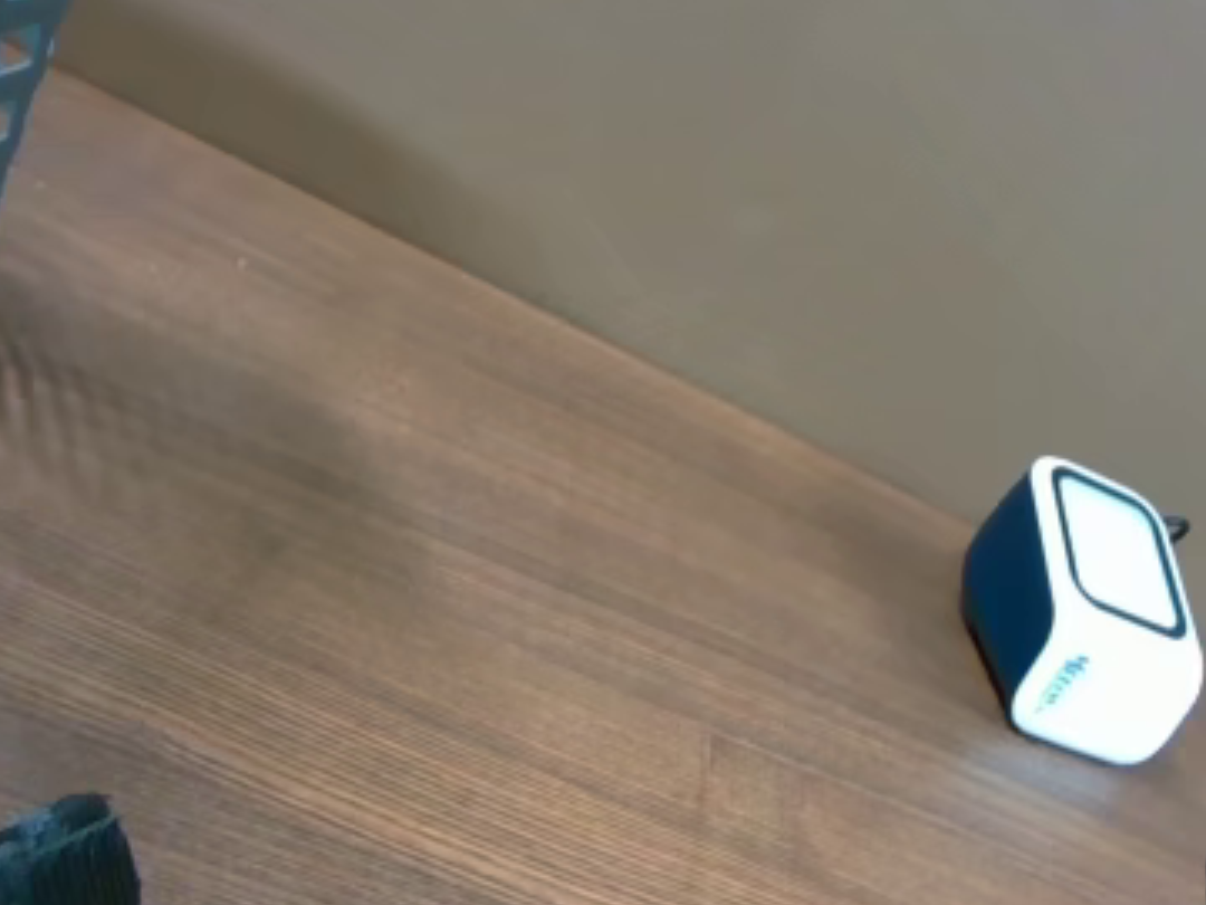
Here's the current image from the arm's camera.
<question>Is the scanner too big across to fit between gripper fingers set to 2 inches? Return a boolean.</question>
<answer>True</answer>
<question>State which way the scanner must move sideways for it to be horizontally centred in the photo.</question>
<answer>Left.</answer>
